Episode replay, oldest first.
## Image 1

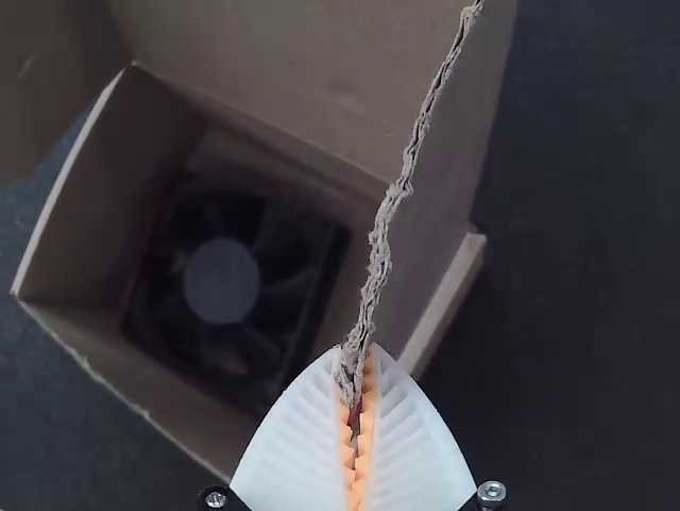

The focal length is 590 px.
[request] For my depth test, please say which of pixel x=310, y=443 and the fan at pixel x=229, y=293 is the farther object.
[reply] The fan at pixel x=229, y=293
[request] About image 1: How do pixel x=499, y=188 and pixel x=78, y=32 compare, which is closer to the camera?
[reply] Pixel x=78, y=32
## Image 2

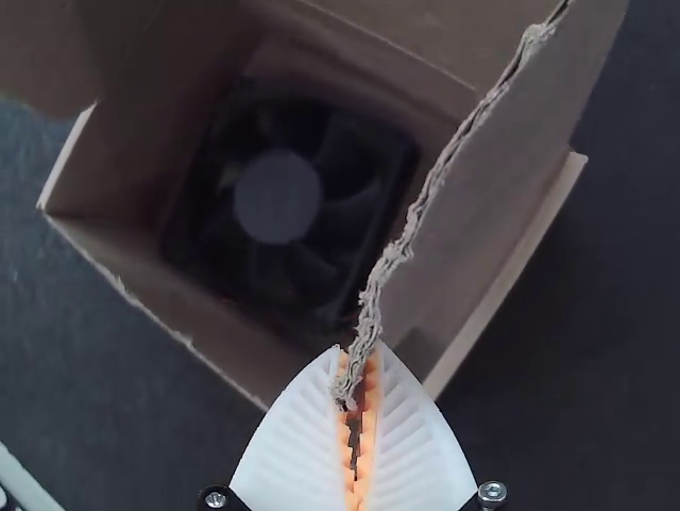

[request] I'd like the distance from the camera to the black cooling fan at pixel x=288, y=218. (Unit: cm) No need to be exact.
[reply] 26 cm
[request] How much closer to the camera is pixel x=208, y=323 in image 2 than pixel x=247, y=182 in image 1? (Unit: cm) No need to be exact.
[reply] 8 cm
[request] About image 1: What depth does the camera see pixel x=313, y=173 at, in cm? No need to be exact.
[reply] 30 cm
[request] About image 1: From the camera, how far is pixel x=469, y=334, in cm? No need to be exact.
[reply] 28 cm
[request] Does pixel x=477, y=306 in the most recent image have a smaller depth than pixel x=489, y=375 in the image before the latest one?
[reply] Yes
